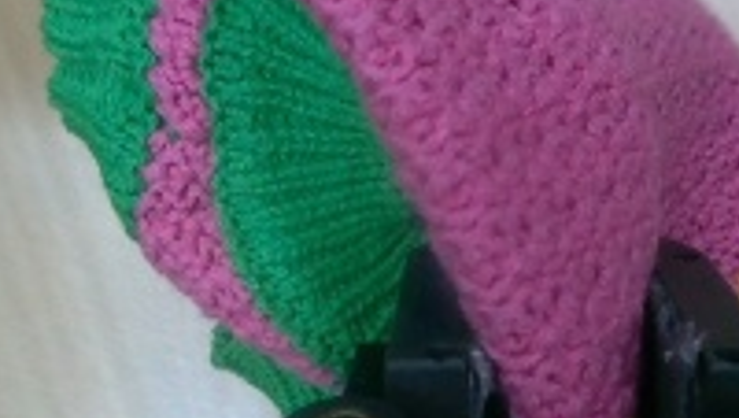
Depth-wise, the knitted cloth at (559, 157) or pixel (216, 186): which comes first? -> The knitted cloth at (559, 157), I think.
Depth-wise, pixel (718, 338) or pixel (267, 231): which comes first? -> Pixel (718, 338), I think.
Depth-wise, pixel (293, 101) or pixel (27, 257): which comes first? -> Pixel (293, 101), I think.
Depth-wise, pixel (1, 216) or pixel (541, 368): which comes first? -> Pixel (541, 368), I think.
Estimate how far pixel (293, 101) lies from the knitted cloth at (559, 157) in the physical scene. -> I get 44 millimetres.
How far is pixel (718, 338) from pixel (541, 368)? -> About 17 millimetres apart.
